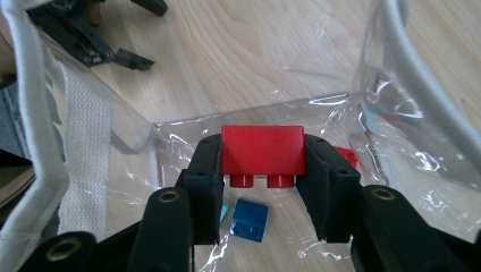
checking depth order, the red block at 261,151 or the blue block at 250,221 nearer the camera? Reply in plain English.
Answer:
Pretty sure it's the red block.
